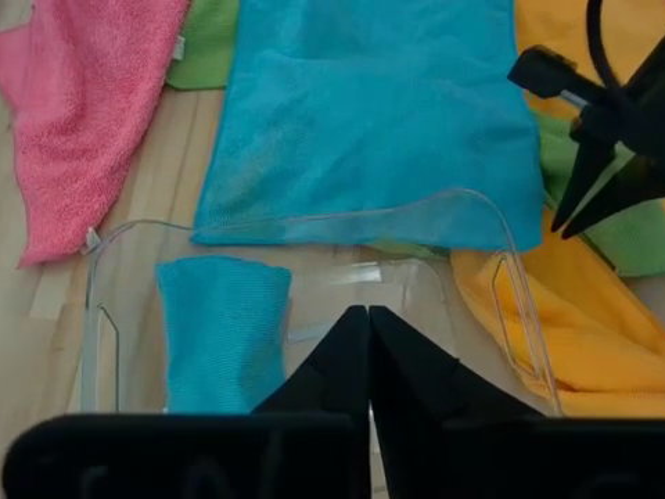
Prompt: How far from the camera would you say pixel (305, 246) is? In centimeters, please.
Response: 37.7 centimeters.

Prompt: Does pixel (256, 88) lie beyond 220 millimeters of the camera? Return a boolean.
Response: True

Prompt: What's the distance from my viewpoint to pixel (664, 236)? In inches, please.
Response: 13.7 inches.

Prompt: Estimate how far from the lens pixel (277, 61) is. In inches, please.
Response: 16.4 inches.

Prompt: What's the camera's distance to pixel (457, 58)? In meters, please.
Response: 0.429 meters.

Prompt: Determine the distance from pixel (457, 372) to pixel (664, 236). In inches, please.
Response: 14.4 inches.

